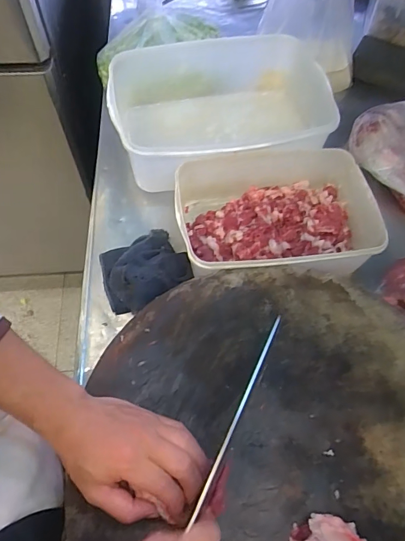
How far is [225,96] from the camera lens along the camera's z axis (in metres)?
0.74

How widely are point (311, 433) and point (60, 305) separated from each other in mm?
1173

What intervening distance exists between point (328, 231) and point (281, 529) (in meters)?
0.38

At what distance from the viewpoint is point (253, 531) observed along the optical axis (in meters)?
0.36

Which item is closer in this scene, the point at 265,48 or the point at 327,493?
the point at 327,493

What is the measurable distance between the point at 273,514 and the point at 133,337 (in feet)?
0.73

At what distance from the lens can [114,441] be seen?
0.34 metres

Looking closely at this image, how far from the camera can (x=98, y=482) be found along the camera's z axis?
13.30 inches

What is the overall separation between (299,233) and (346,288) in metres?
0.13

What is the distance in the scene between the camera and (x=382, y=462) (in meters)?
0.40

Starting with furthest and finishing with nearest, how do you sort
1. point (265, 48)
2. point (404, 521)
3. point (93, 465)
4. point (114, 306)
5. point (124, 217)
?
point (265, 48)
point (124, 217)
point (114, 306)
point (404, 521)
point (93, 465)

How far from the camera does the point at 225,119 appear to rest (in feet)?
2.30

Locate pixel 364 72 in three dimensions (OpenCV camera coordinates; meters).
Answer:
(0.316, -0.387, 0.786)

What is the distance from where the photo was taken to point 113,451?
0.34m

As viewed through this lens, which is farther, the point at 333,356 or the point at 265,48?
the point at 265,48

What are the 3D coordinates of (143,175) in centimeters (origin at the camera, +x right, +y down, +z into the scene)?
(-8.8, -14.1, 60.1)

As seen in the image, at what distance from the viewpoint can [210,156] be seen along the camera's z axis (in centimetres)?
55.7

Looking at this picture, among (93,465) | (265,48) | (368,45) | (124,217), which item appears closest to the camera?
(93,465)

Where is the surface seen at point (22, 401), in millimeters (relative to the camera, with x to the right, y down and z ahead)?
(-153, 112, 342)

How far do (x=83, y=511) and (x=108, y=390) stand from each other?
10.9cm

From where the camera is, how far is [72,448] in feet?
1.12

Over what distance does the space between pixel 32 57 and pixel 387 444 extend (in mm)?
741
